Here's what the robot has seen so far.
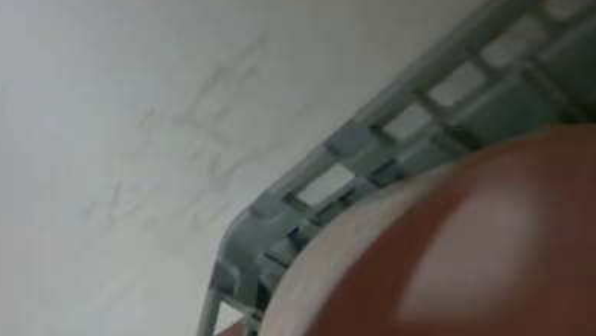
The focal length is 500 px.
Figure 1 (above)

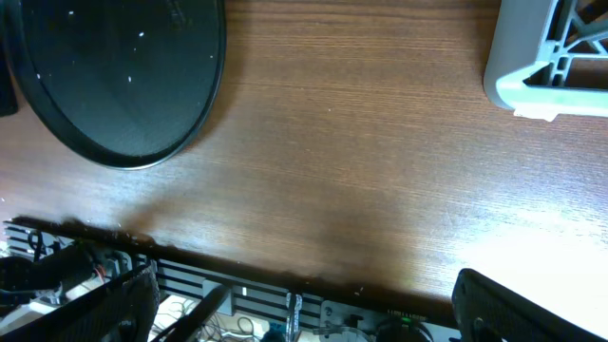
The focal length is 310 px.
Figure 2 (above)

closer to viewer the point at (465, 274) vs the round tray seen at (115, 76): point at (465, 274)
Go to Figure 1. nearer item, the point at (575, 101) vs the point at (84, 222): point at (575, 101)
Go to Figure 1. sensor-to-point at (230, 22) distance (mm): 310
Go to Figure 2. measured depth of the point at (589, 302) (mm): 313
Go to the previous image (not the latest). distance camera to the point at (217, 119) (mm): 360
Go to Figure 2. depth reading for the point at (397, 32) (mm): 310
